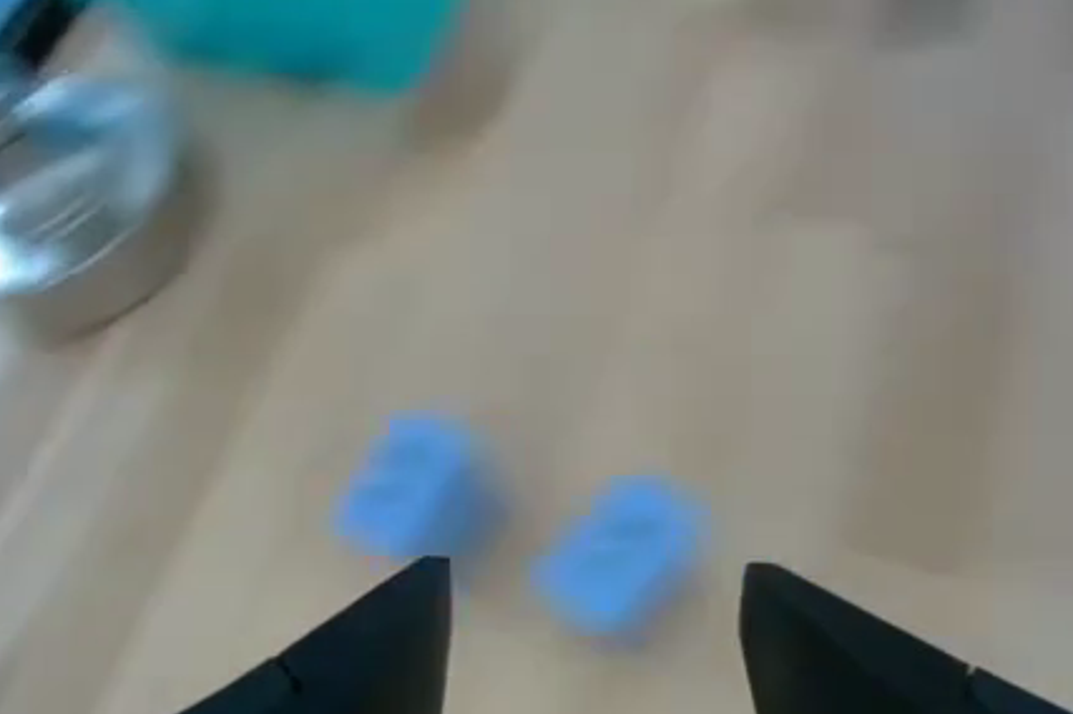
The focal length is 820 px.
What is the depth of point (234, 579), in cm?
32.0
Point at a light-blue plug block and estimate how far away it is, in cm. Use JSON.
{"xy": [418, 509], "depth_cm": 25.6}
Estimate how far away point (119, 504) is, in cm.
34.5
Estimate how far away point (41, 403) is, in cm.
37.4
